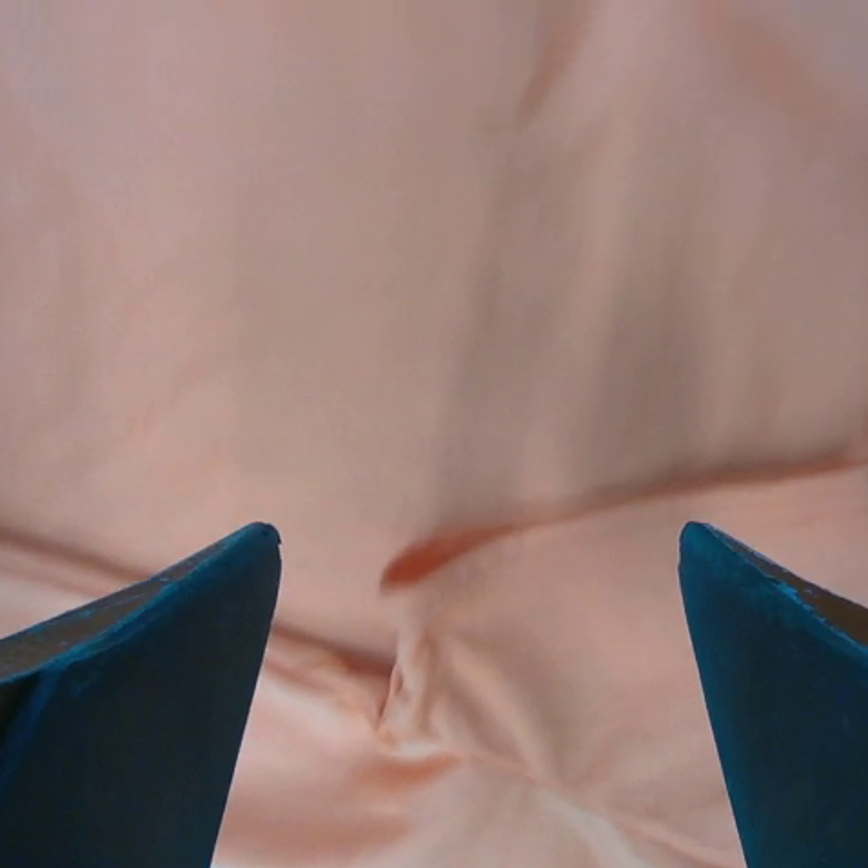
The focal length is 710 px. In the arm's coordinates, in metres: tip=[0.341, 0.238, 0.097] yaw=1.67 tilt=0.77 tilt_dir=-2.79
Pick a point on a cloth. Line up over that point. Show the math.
Cloth: pixel (478, 295)
Going straight down, the gripper lands at: (537, 473)
Error right in the picture ~ -0.019 m
Error up in the picture ~ 0.055 m
Picture right, in the arm's axes = (cos(yaw), sin(yaw)) = (cos(1.67), sin(1.67)) = (-0.099, 0.995)
Picture up, in the arm's axes = (-sin(yaw), cos(yaw)) = (-0.995, -0.099)
Move = error right * picture right + error up * picture up = -0.019 * (-0.099, 0.995) + 0.055 * (-0.995, -0.099) = (-0.053, -0.024) m
New position = tip + move = (0.341, 0.238) + (-0.053, -0.024) = (0.288, 0.214) m
Length of the move = sqrt((-0.053)**2 + (-0.024)**2) = 0.058 m
Already lined up (within 0.02 m)? 0.058 >= 0.02, so no
